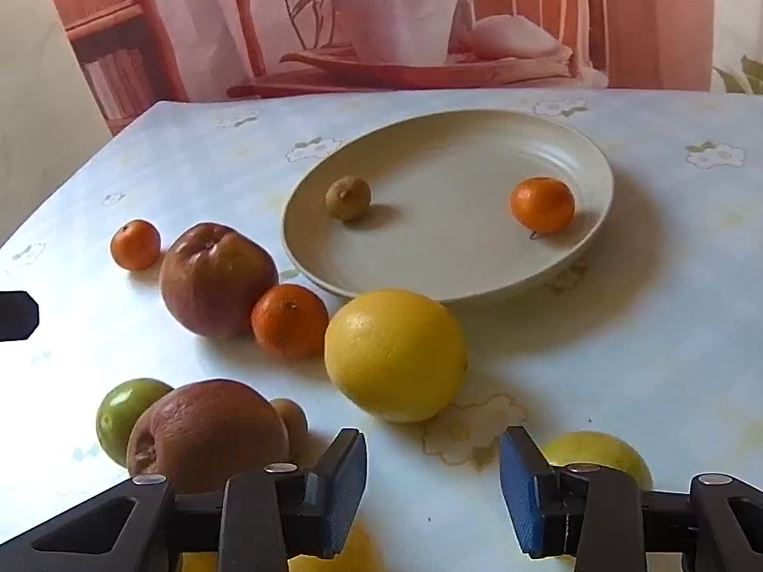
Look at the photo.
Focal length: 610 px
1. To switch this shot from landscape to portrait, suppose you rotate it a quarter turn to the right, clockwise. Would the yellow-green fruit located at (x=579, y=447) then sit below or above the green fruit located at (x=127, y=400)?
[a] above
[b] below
[b] below
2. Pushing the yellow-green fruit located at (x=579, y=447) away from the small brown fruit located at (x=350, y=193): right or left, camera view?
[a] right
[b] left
[a] right
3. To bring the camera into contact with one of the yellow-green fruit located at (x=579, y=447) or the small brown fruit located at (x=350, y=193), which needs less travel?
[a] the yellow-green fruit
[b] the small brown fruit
[a] the yellow-green fruit
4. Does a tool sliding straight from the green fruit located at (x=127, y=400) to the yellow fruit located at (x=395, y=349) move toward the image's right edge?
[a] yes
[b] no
[a] yes
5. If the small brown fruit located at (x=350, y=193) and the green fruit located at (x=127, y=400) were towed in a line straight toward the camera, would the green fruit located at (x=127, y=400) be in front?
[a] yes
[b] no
[a] yes
